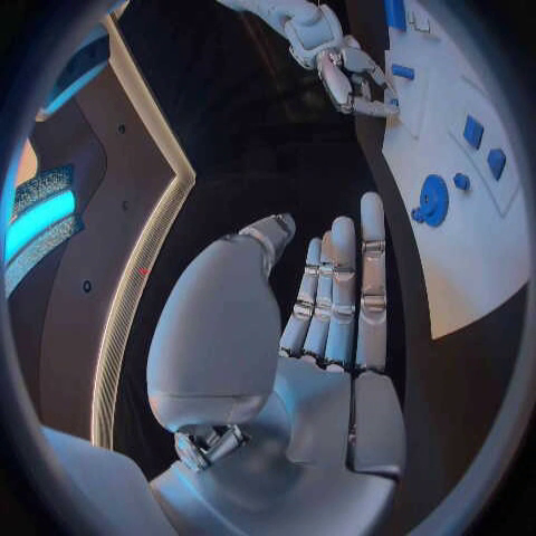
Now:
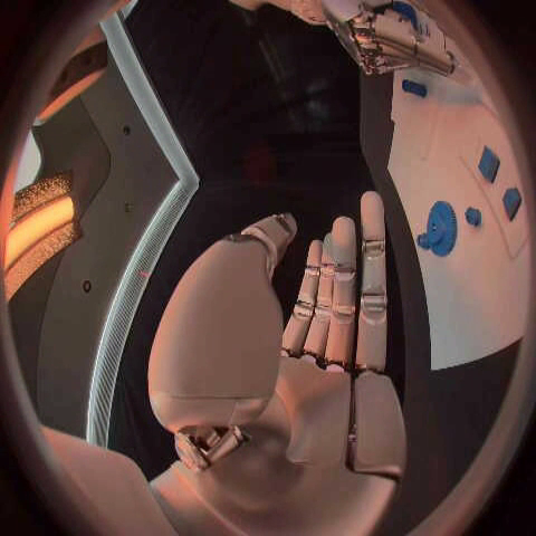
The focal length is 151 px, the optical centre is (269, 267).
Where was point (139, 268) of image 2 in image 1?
[138, 265]
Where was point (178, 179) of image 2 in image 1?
[174, 175]
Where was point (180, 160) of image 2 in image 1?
[176, 156]
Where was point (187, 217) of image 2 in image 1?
[184, 213]
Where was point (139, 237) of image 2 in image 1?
[137, 235]
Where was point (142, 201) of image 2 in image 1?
[139, 199]
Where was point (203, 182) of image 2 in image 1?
[200, 177]
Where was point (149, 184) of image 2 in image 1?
[146, 182]
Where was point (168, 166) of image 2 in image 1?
[164, 162]
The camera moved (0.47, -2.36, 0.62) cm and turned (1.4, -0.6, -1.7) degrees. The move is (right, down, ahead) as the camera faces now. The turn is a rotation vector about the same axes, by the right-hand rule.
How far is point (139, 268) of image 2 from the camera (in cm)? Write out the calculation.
Match in image 1: (138, 265)
Lens distortion: too large to triangulate
Depth ≈ 102.5 cm
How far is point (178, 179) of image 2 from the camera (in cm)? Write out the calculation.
Match in image 1: (174, 175)
Lens distortion: too large to triangulate
Depth ≈ 120.1 cm
